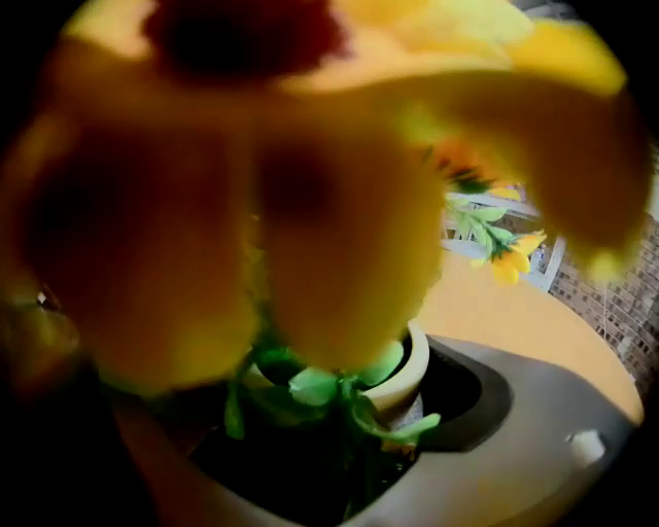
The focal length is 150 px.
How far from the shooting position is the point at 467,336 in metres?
0.156

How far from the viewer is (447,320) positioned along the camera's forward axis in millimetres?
187

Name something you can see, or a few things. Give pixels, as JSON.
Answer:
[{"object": "green leaves", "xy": [308, 387]}, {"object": "cream round ceramic pot", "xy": [407, 383]}]

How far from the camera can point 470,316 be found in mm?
188

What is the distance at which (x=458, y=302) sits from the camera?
8.77 inches
